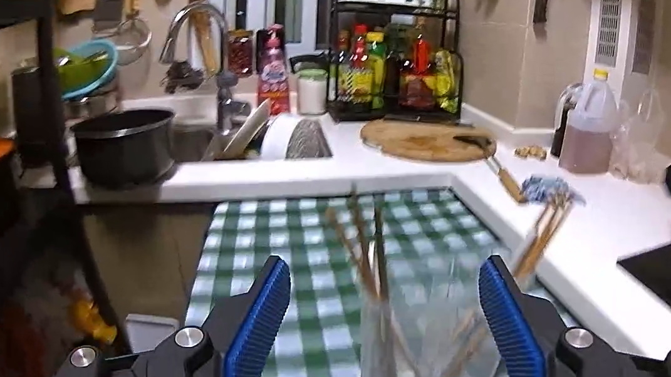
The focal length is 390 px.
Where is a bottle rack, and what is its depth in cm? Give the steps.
Location: (376, 9)
Endpoints: (330, 52), (461, 57)
Apparent span = √((461 - 330)² + (57 - 52)²) = 131 px
Actual span ≈ 40.8 cm
Distance from the camera = focal length · actual span / apparent span = 390 · 40.8 / 131 = 121.5 cm
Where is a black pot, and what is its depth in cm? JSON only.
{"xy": [126, 148], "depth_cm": 55.6}
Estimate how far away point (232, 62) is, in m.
1.15
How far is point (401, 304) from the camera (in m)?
0.27
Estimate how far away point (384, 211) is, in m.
0.72
